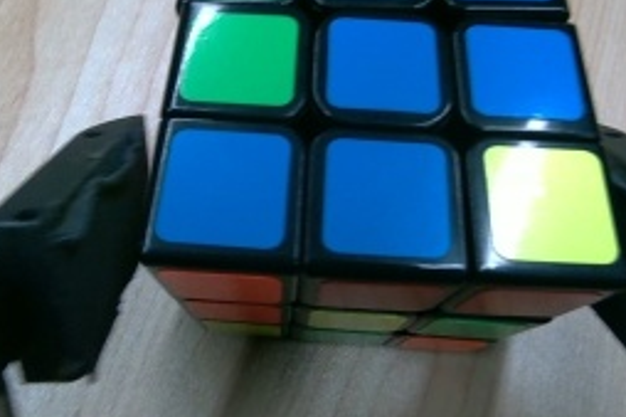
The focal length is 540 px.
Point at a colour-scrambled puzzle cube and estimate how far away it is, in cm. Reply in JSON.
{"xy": [383, 90], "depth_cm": 7.3}
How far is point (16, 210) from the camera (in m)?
0.066
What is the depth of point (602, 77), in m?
0.139
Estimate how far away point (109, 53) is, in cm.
14.1
